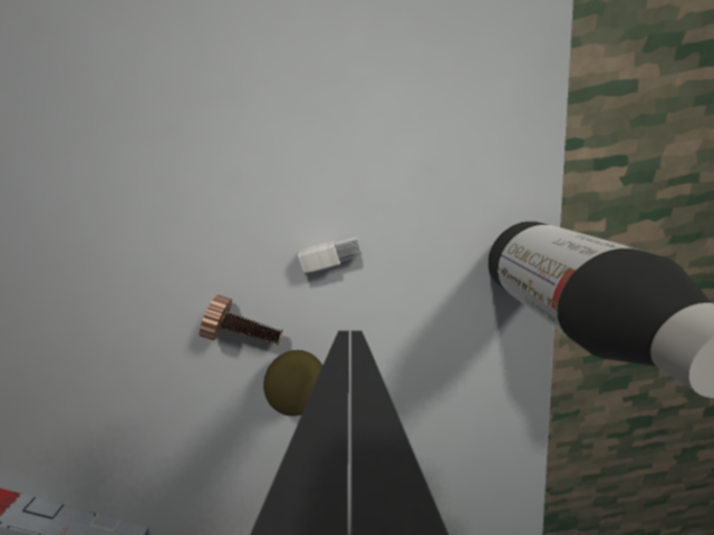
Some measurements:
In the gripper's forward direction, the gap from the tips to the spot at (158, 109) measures 62 mm.
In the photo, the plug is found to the left of the gripper.
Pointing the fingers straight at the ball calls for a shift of 37 mm to the left and 45 mm down.
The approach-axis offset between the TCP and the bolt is 44 mm.
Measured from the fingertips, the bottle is 114 mm away.
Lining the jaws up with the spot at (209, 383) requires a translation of 109 mm to the left and 75 mm down.
